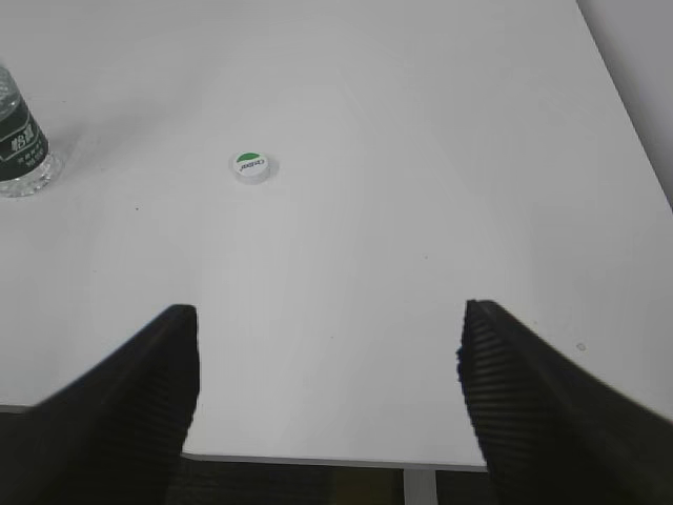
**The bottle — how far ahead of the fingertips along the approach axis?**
Around 31.1 centimetres

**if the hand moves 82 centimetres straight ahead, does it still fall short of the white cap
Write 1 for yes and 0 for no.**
0

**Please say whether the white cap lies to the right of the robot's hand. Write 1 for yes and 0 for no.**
0

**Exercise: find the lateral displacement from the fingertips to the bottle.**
24.0 centimetres to the left

